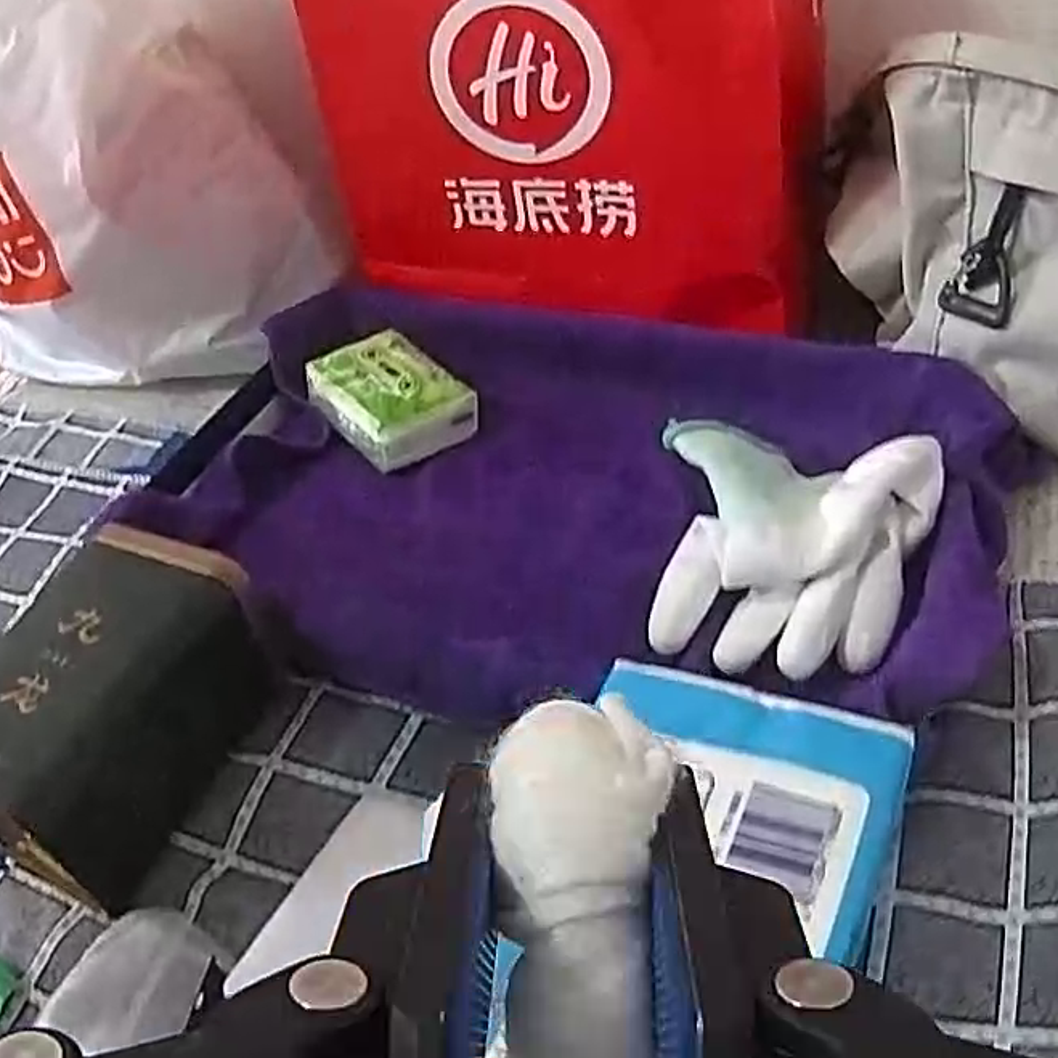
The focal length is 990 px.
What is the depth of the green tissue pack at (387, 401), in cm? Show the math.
Actual size ≈ 5.5 cm
Endpoints: (347, 442), (430, 359)
Size in pixels = √((430 − 347)² + (442 − 359)²) = 117 px
Distance from the camera = focal length × actual size / size in pixels = 990 × 5.5 / 117 = 46.5 cm
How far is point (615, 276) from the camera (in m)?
0.45
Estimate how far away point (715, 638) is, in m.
0.35
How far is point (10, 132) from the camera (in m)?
0.39
